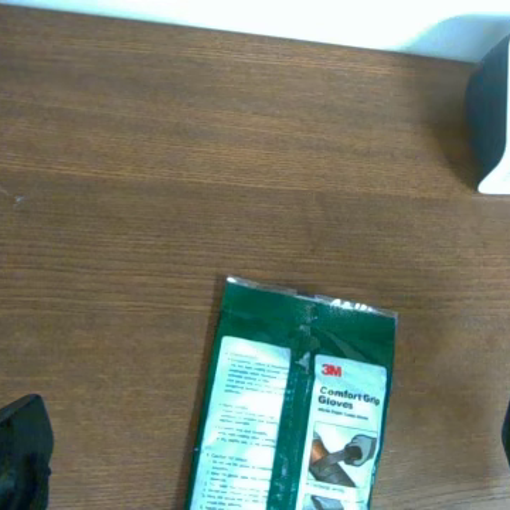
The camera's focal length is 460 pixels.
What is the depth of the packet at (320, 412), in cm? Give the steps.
Actual size: about 13.4 cm
Edge pixels: (206, 392), (383, 423)
Size in pixels = sqrt((383 - 206)^2 + (423 - 392)^2) = 180 px
Depth = focal length * actual size / size in pixels = 460 * 13.4 / 180 = 34.2 cm
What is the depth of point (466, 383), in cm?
37.1
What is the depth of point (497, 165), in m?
0.374
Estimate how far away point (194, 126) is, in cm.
38.1
